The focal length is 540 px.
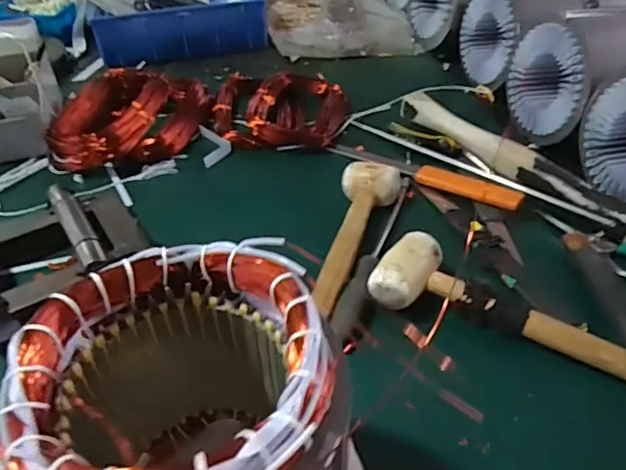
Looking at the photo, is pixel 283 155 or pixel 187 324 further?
pixel 283 155

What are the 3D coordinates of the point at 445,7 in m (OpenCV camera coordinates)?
(0.215, -0.370, 0.871)

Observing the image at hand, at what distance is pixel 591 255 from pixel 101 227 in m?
0.471

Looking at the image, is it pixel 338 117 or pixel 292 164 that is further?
pixel 338 117

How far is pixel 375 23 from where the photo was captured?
3.166 ft

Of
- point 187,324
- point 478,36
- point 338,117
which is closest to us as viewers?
point 187,324

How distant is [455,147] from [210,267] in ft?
1.527

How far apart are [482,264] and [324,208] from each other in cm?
18.3

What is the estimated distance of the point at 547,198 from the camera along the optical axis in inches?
22.85

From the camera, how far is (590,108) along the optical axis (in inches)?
23.60

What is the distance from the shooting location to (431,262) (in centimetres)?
47.1

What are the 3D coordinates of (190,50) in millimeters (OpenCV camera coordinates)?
(-206, -309, 900)

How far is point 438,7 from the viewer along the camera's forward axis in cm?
88.9

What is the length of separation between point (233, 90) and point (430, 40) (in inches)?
13.78

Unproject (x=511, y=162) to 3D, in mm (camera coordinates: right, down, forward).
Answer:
(227, -83, 613)

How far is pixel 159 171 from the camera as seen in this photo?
25.34 inches

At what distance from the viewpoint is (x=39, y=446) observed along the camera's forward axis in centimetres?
20.5

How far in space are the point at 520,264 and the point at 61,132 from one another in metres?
0.548

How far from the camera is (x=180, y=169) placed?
0.650m

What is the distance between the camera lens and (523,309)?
43.4 centimetres

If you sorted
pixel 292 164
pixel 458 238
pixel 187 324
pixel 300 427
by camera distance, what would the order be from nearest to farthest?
pixel 300 427, pixel 187 324, pixel 458 238, pixel 292 164

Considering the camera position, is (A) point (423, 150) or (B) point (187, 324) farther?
(A) point (423, 150)

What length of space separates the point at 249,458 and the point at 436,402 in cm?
23.3
